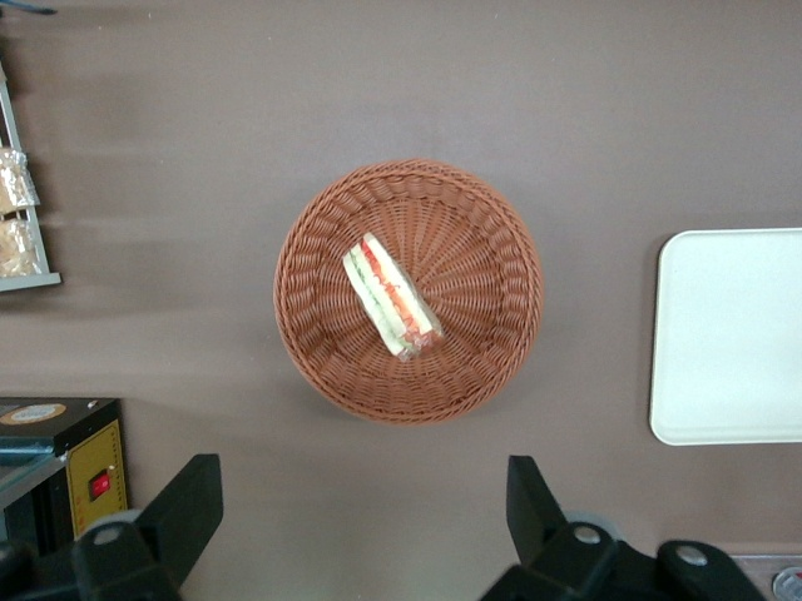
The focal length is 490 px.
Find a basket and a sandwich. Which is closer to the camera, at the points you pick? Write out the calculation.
Basket: pixel (501, 251), depth ~ 54.5 cm
Sandwich: pixel (391, 299), depth ~ 48.6 cm
Depths: 48.6 < 54.5
Answer: sandwich
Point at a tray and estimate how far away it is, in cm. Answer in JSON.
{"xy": [733, 339], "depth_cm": 58.5}
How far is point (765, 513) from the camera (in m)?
0.624
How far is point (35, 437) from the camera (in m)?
0.494
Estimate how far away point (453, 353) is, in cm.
58.0
